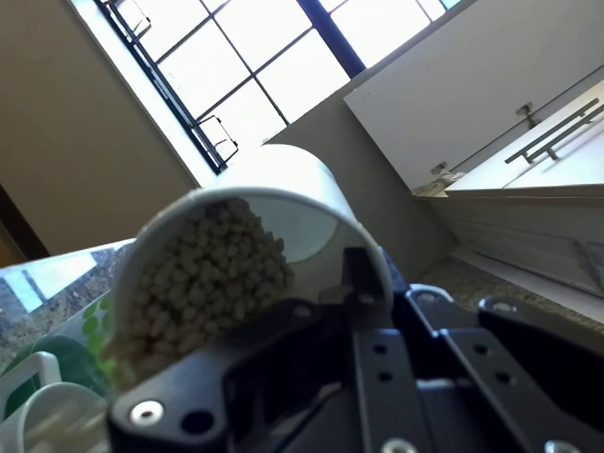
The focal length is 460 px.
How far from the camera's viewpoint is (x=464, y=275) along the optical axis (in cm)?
171.9

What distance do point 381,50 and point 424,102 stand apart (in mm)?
726

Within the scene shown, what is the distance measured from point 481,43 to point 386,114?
1.474 ft

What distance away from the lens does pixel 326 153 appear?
1984 mm

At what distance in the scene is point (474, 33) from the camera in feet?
6.07

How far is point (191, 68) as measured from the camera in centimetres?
252.8

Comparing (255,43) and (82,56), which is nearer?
(82,56)

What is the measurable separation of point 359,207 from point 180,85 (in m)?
1.28

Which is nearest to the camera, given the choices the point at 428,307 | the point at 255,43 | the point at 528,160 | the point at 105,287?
the point at 428,307

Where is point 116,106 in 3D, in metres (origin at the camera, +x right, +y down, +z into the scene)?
(-0.826, -0.537, 2.026)

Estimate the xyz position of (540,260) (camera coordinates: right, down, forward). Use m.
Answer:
(0.582, 0.083, 1.158)

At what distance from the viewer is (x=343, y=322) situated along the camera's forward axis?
0.12 metres

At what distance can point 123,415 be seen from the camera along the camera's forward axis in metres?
0.08

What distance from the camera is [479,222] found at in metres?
1.39

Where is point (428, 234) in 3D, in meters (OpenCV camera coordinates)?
(0.532, 0.036, 1.982)

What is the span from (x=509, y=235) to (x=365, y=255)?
1195mm

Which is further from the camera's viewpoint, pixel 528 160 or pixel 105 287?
pixel 528 160

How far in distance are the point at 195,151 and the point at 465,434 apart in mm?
2307

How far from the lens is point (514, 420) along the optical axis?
0.251ft

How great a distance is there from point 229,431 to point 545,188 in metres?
0.80

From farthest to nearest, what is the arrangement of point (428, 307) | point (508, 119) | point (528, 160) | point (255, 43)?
1. point (255, 43)
2. point (508, 119)
3. point (528, 160)
4. point (428, 307)

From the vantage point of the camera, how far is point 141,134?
2.02 meters

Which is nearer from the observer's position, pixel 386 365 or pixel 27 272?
pixel 386 365
